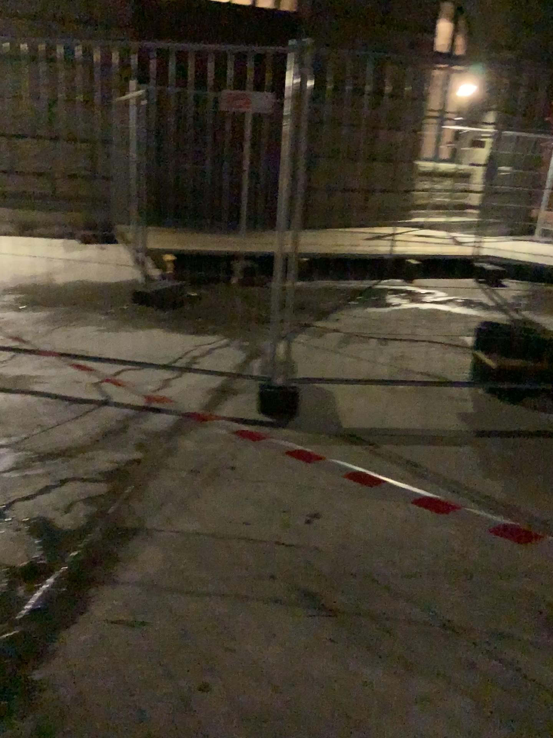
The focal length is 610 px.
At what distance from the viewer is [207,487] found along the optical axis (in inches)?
106

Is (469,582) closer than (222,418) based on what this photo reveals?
Yes

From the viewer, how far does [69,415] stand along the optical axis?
3.30 metres

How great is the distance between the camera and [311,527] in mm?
2436

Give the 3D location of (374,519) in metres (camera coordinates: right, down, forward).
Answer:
(0.41, 0.65, 2.52)

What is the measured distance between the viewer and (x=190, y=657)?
1756 millimetres

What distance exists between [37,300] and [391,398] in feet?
7.44

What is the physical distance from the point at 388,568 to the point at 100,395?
206 cm

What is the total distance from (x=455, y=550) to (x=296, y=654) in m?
0.85

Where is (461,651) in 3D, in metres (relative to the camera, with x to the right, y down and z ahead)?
(0.56, 0.88, 1.85)

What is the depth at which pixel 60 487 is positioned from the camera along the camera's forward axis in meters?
2.60

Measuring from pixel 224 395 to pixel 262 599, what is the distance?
71.0 inches

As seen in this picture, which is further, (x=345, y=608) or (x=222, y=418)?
(x=222, y=418)

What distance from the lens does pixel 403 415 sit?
357cm

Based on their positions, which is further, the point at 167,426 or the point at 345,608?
the point at 167,426

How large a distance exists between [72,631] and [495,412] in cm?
269

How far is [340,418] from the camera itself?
3.53 meters

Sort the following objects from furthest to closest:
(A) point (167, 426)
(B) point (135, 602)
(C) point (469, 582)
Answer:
(A) point (167, 426), (C) point (469, 582), (B) point (135, 602)

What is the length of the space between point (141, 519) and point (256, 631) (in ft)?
2.48

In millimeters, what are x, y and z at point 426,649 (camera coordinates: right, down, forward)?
(457, 870, 1854)

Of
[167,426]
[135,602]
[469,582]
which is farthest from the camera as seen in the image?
[167,426]

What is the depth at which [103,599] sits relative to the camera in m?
1.97

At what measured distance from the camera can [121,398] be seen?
359 cm
